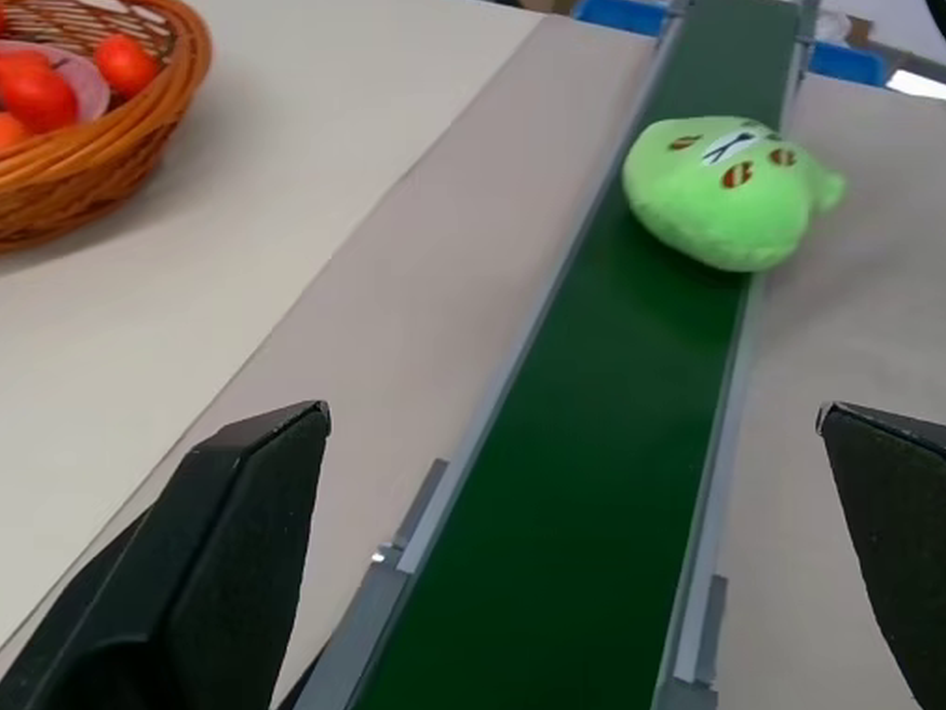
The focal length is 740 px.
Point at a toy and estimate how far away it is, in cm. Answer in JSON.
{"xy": [719, 187], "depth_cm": 31.6}
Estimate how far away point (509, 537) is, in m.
0.236
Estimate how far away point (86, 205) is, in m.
0.398
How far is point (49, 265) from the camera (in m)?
0.389
